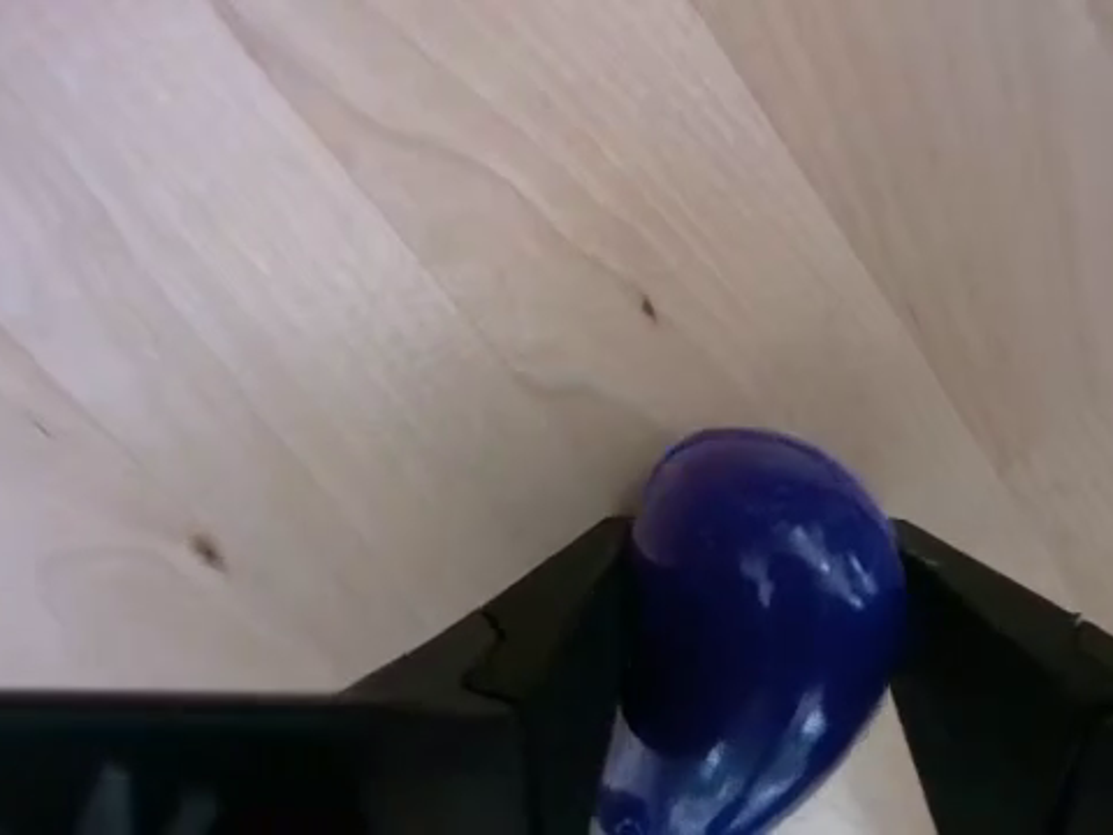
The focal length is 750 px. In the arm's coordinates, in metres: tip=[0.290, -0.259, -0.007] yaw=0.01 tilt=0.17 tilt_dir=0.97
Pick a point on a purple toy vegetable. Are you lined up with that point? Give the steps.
Purple toy vegetable: at (764, 613)
Where the gripper would land: (741, 556)
Error right in the picture ≈ -0.003 m
Error up in the picture ≈ 0.005 m, after correcting for the viewing angle (in raw pixels, the point is below the landing spot)
Picture right, in the arm's axes = (cos(yaw), sin(yaw)) = (cos(0.01), sin(0.01)) = (1.000, 0.010)
Picture up, in the arm's axes = (-sin(yaw), cos(yaw)) = (-0.010, 1.000)
Move = error right × picture right + error up × picture up = -0.003 × (1.000, 0.010) + 0.005 × (-0.010, 1.000) = (-0.003, 0.005) m
New position = tip + move = (0.290, -0.259) + (-0.003, 0.005) = (0.287, -0.254) m
Length of the move = √((-0.003)² + 0.005²) = 0.006 m
Lined up (within 0.02 m)? 0.006 < 0.02, so yes
